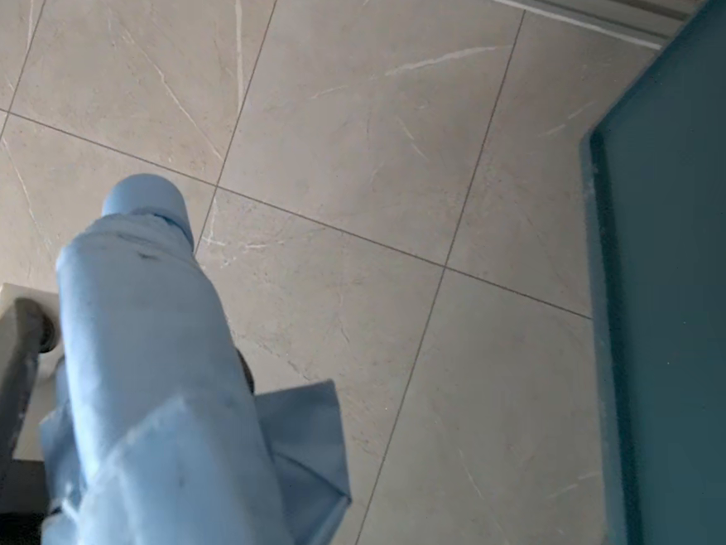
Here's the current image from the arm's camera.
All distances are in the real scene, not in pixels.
Point (16, 311) is how far from point (676, 8)? -> 68.2 cm
Camera-wise, point (169, 388) or point (39, 193), which is closer? -> Point (169, 388)
How far does point (662, 408) lie from the point of view of this shot? -> 21.5 cm
When you look at this photo, can you tell me which of the two, point (16, 311) or point (265, 267), is positioned farther away from the camera that took it? -> Point (265, 267)
How far apart are point (169, 388) and point (39, 193) in real space, point to point? -> 56.2 cm
camera to point (415, 402) distance pls -> 62.0 cm
Tell me the distance from the viewpoint to point (676, 8). -> 64.3 cm
